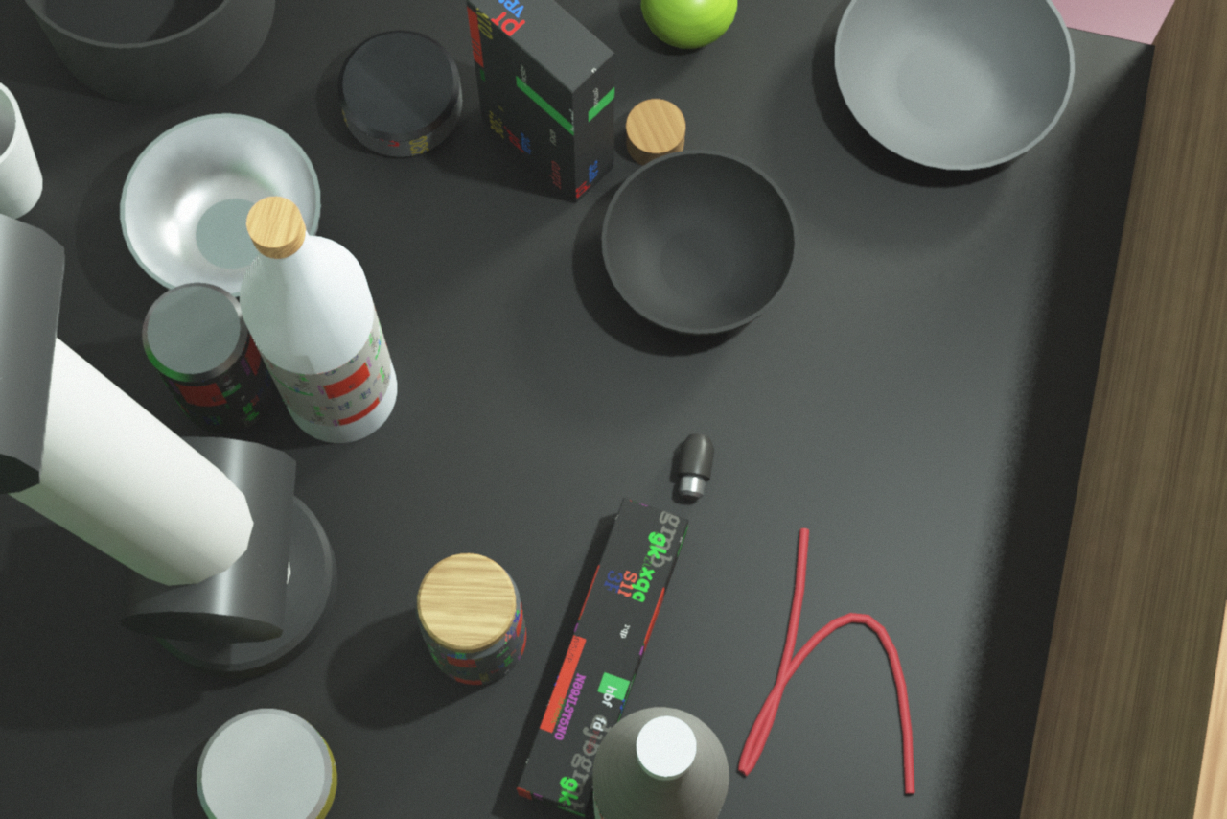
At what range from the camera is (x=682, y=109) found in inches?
58.78

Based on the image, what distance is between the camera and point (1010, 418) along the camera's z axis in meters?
1.426

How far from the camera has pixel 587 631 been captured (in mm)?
1344

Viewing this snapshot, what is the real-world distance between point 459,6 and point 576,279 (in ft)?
0.743

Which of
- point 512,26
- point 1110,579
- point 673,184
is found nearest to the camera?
point 1110,579

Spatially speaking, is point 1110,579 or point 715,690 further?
point 715,690

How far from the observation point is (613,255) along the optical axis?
142.8 cm

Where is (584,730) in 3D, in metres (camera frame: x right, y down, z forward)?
(-0.018, 0.202, 1.326)

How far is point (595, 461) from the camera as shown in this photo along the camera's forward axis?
1.417 metres

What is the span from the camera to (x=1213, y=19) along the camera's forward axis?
4.263 feet

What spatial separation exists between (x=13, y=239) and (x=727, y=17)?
673 millimetres

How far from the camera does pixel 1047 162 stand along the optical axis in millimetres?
1482

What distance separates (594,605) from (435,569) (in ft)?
0.408

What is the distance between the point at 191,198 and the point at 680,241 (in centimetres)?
34.1

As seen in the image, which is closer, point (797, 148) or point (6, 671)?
point (6, 671)

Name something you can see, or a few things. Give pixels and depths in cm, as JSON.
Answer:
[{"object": "cylinder", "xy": [654, 130], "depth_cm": 145.9}, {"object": "bowl", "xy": [955, 76], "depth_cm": 149.7}]

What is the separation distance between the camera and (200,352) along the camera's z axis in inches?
51.58

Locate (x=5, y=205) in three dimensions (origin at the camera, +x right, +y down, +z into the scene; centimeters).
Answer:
(-41.5, -13.9, 143.7)
